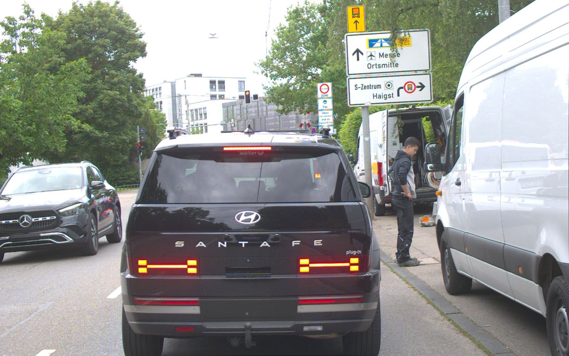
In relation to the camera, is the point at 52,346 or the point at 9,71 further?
the point at 9,71

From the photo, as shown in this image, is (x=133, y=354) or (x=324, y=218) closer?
(x=324, y=218)

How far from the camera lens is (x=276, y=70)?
6387 cm

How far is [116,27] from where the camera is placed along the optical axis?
60.2 metres

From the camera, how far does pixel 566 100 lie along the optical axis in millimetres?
6332

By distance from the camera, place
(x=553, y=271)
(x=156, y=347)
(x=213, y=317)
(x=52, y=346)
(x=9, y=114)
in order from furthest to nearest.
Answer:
(x=9, y=114) → (x=52, y=346) → (x=156, y=347) → (x=553, y=271) → (x=213, y=317)

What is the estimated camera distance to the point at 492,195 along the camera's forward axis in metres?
8.49

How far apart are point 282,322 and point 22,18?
31.6 m

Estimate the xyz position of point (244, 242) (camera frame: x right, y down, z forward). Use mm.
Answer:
(-246, 441, 6646)

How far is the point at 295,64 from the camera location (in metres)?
64.0

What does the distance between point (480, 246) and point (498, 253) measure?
2.49 ft

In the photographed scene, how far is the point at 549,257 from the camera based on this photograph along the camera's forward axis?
266 inches

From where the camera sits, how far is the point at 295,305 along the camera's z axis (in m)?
6.65

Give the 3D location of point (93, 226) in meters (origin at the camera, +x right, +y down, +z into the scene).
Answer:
(-3.13, 0.86, 16.79)

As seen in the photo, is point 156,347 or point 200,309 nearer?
point 200,309

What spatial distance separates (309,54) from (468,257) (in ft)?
191

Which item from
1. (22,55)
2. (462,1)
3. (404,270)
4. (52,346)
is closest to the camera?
(52,346)

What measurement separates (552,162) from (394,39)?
17596mm

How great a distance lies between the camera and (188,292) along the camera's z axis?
670cm

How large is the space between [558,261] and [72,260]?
36.3ft

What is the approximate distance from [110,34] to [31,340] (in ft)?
173

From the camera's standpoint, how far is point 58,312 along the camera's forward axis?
10226 millimetres

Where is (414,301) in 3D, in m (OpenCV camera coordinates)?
(1.42, 1.36, 10.95)
